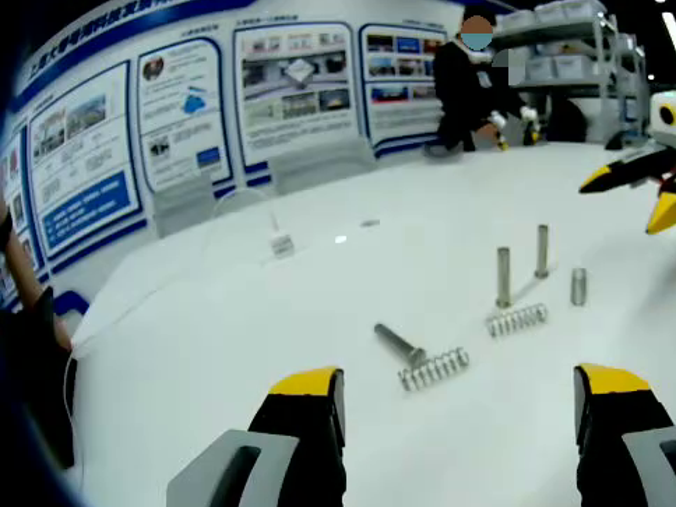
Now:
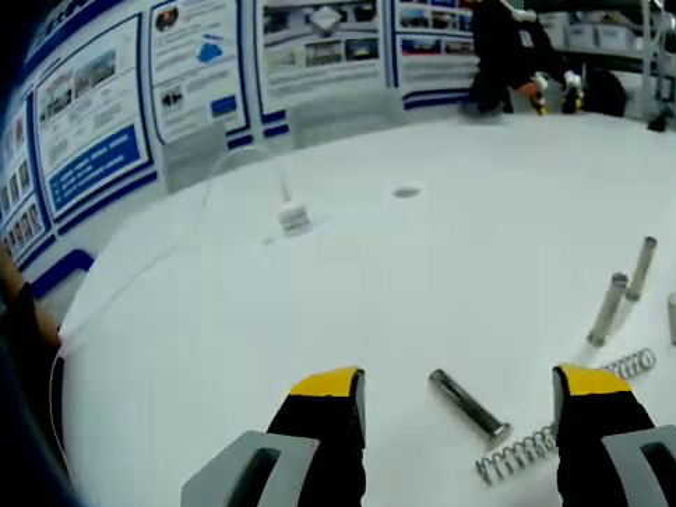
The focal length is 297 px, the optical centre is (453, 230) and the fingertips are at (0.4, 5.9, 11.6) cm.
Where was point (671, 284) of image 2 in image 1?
[581, 264]
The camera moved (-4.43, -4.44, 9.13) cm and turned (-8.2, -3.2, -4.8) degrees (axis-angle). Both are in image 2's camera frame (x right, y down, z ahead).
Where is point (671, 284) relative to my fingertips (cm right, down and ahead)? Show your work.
Same point in image 1: (581, 264)
Lens distortion: too large to triangulate
Depth by eye ≈ 22.9 cm
Right of the camera ≈ 21.1 cm
Down from the camera ≈ 5.2 cm
Offset = (right, down, depth) − fingertips = (21.1, 5.2, 22.9) − (0.4, 5.9, 11.6) = (20.7, -0.7, 11.3) cm
If I closed now, would that point be between the fingertips? no
